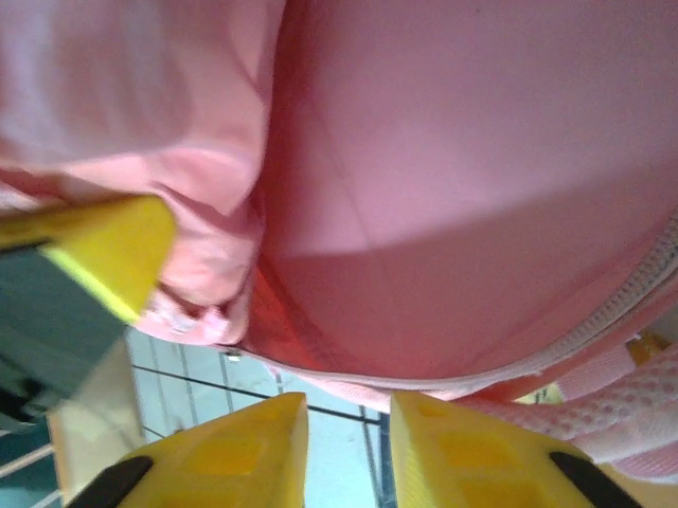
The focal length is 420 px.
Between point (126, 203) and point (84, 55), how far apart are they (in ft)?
0.138

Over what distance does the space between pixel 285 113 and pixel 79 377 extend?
0.500 ft

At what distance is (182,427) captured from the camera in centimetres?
55.0

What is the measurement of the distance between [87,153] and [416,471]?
0.121m

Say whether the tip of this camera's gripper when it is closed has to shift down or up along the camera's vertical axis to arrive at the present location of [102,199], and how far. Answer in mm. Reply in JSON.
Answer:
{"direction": "up", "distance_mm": 53}

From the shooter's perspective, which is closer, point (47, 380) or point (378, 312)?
point (47, 380)

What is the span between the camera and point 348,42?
0.192 m

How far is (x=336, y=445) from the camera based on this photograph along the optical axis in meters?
0.328

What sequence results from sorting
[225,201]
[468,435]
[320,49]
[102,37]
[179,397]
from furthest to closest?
[179,397] → [320,49] → [225,201] → [102,37] → [468,435]

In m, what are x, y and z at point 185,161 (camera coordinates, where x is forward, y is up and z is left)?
(0.136, 0.032, 0.050)

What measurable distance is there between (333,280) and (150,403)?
1.739ft

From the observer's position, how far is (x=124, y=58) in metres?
0.118

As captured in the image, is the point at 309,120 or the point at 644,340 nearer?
the point at 644,340

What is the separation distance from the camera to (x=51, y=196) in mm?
126

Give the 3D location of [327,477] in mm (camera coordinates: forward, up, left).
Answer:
(342, -180, 9)

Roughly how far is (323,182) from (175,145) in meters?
0.096

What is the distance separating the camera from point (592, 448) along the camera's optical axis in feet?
0.374

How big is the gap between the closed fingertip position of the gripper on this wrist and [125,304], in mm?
77

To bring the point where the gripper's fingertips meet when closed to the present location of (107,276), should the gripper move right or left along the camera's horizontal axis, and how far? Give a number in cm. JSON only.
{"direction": "left", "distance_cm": 6.9}

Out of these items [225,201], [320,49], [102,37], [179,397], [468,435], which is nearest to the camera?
[468,435]

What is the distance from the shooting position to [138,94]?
12.2 centimetres

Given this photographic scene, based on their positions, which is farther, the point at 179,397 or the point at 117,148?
the point at 179,397

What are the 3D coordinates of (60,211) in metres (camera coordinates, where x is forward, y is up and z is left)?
(0.127, 0.014, 0.085)

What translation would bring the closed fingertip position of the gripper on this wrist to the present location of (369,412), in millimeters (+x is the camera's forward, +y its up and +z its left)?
(203, -75, -20)

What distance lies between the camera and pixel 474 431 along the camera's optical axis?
70mm

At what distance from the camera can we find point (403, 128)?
187mm

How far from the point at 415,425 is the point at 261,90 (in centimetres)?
11.8
